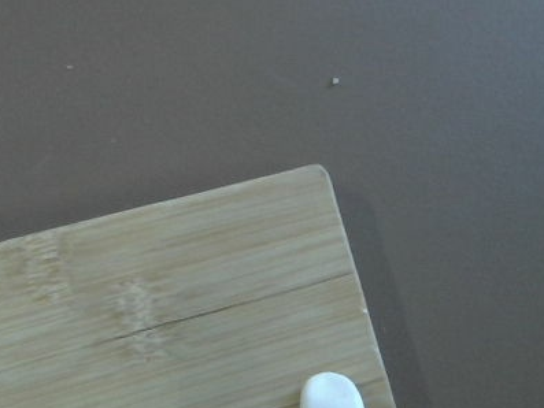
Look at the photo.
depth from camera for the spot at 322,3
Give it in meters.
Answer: In camera coordinates, the spot at 322,3 has a depth of 0.211 m.
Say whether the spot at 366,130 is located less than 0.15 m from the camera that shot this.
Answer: No.
